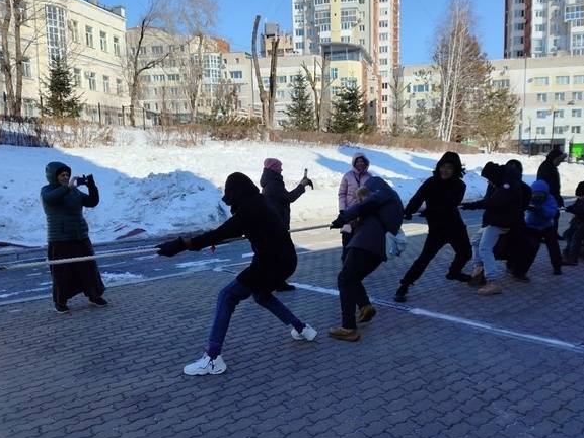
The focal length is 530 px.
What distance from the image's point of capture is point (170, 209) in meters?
13.1

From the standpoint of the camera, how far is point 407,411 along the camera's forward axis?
11.7 ft

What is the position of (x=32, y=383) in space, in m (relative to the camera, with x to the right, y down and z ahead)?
(-2.08, 1.32, 4.29)

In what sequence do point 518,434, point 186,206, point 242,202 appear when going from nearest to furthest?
point 518,434, point 242,202, point 186,206

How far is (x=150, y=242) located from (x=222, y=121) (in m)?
21.9

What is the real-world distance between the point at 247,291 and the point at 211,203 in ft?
30.3

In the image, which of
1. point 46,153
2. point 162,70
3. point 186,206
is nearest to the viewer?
point 186,206

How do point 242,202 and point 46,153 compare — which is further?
point 46,153

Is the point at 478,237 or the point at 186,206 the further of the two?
the point at 186,206

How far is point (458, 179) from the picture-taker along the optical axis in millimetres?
6329

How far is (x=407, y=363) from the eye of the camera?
441 cm

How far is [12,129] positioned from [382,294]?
16.7m

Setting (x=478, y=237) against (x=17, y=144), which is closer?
(x=478, y=237)

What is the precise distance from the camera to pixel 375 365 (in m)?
4.39

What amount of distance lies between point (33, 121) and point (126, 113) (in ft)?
80.1

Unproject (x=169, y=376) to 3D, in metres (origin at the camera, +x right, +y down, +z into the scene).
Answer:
(-0.99, 1.28, 4.32)

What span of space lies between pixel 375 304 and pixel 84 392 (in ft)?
11.0

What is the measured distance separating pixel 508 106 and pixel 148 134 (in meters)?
40.6

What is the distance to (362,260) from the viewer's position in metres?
5.04

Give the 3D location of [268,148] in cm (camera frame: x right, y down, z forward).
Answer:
(-109, -324, 2455)

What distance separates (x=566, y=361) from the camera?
4374 millimetres

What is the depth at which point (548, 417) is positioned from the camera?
3.44 meters

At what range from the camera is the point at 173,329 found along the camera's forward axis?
559cm
